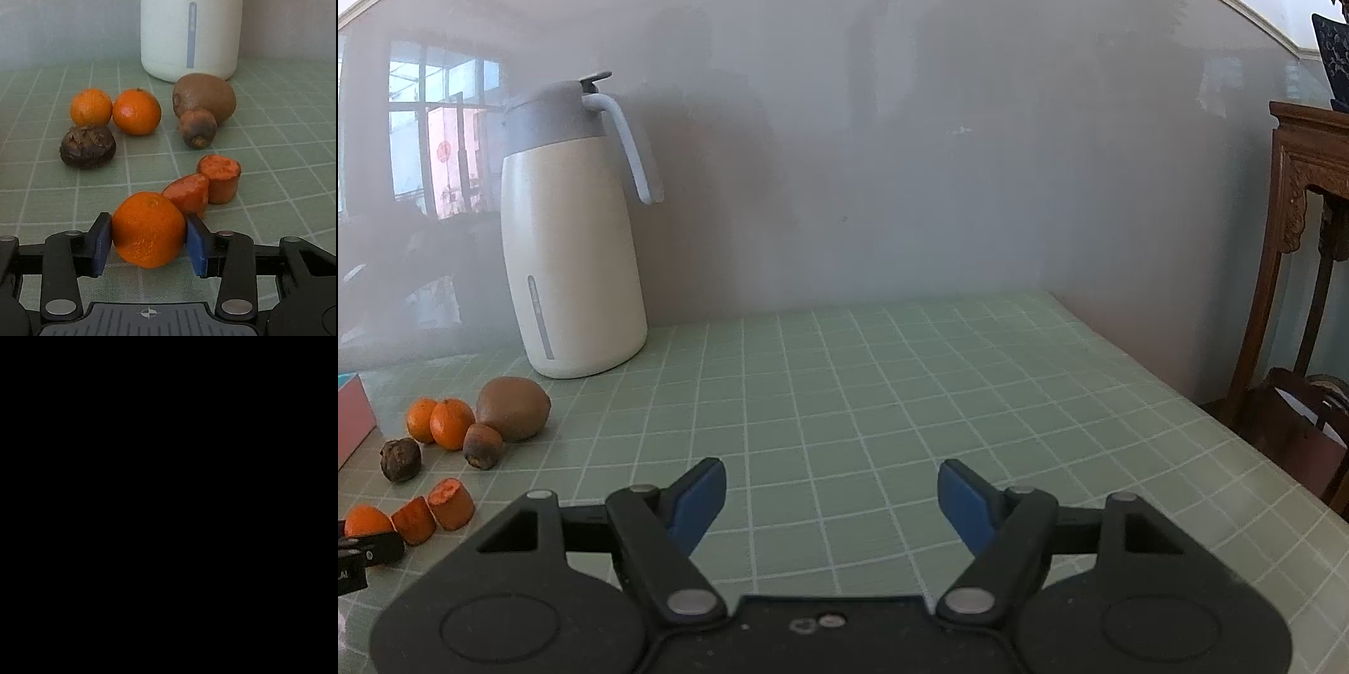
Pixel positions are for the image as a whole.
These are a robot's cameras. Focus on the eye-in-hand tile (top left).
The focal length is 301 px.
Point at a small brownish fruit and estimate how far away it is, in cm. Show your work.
Location: (197, 128)
Opposite edges: (198, 108), (198, 149)
Span in the image = 149 − 108 = 41 px
Physical span ≈ 3.3 cm
Depth = focal length × physical span ÷ span in the image = 301 × 3.3 ÷ 41 = 24.2 cm
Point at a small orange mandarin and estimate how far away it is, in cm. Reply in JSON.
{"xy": [148, 234], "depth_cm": 12.6}
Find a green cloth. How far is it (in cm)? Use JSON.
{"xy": [330, 176], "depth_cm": 21.5}
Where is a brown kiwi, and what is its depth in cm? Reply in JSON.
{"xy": [204, 99], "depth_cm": 25.3}
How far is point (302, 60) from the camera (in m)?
0.471
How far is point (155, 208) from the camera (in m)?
0.132
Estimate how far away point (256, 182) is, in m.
0.213
